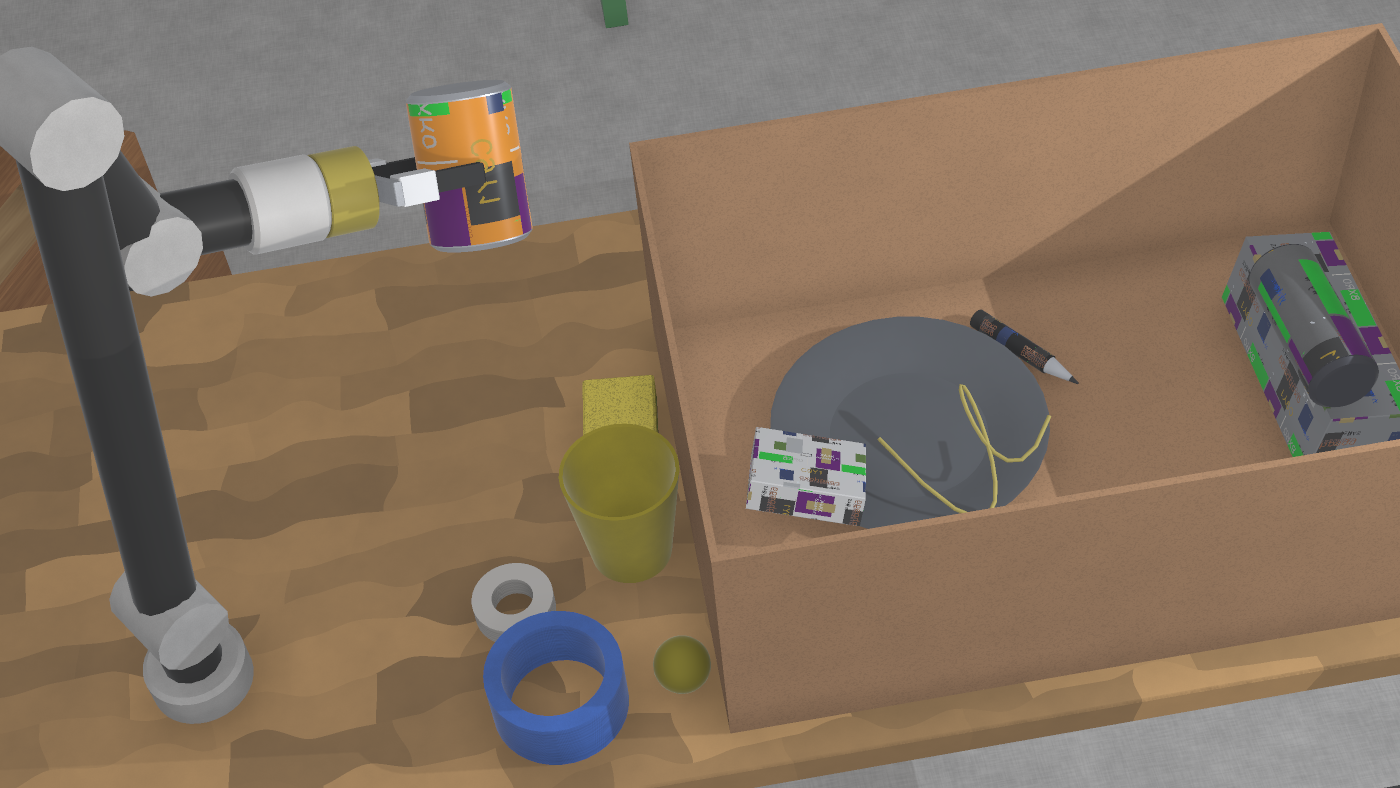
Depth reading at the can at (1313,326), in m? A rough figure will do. 1.5
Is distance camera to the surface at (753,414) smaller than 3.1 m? yes
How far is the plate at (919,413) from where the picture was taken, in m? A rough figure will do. 1.6
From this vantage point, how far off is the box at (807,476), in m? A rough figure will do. 1.5
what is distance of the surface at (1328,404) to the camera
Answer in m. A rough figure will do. 1.5
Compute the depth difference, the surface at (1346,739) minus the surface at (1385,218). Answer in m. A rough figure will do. 0.7
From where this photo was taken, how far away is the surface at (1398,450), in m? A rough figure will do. 1.3
